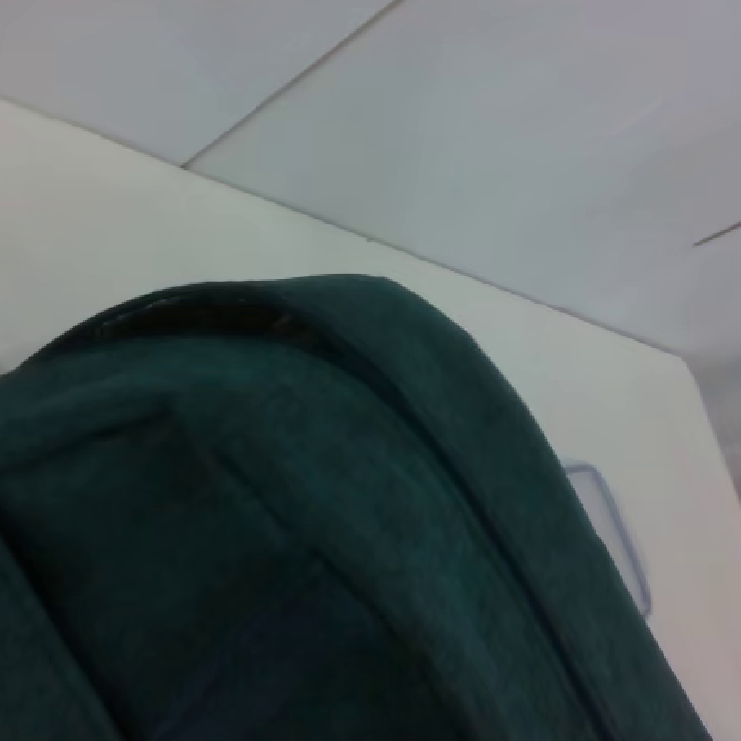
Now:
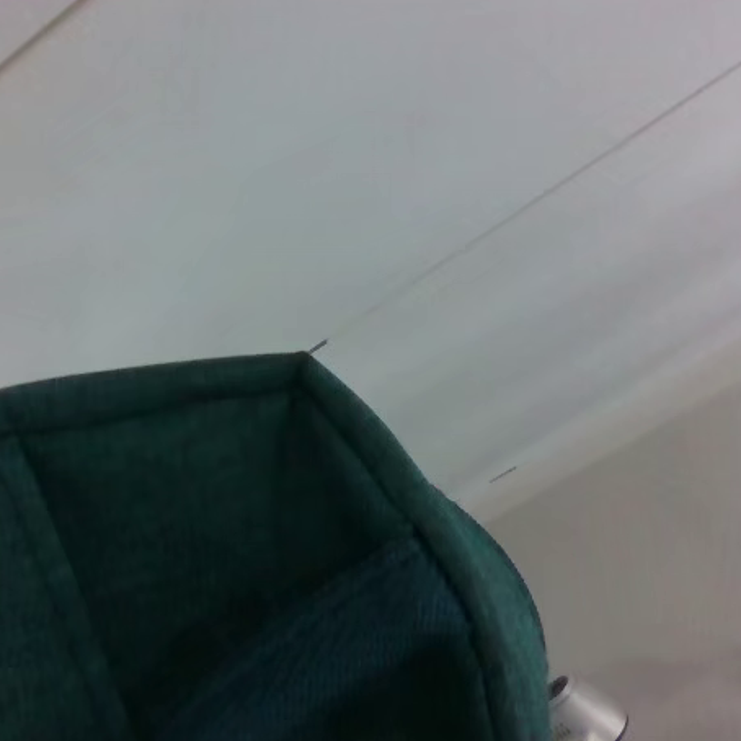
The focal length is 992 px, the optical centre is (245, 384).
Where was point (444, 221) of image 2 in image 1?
out of view
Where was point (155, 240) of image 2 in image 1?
[592, 107]
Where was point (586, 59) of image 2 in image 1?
out of view
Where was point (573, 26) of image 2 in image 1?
out of view
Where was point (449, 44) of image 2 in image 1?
out of view
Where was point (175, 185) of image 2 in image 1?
[625, 53]
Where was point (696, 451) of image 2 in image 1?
out of view
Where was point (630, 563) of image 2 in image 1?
out of view
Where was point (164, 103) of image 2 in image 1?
out of view
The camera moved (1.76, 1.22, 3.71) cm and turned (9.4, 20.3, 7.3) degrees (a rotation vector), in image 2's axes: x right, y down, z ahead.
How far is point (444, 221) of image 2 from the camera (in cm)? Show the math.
Same point in image 1: out of view, so can't triangulate
Depth ≈ 60.2 cm
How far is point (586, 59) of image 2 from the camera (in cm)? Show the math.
Same point in image 1: out of view, so can't triangulate
Depth ≈ 51.4 cm
